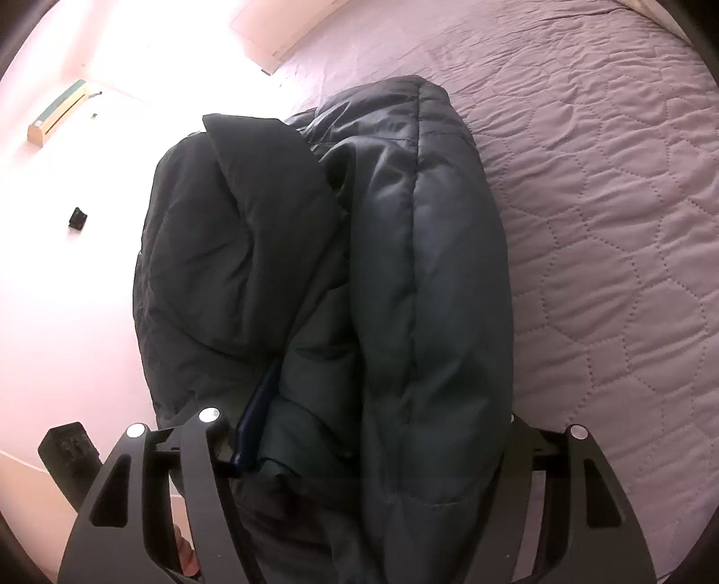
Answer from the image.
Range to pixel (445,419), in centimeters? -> 7cm.
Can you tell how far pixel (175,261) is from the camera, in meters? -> 0.10m.
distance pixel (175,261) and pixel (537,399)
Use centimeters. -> 17cm.
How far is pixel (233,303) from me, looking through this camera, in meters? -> 0.10m.
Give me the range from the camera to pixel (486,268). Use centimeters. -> 8cm.
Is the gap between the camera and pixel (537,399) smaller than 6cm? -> No.
